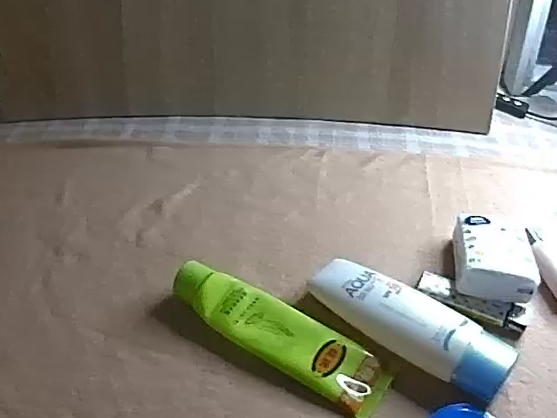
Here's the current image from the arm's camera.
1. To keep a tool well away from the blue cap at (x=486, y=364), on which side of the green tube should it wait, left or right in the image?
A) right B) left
B
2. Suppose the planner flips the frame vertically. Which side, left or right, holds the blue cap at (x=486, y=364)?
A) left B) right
B
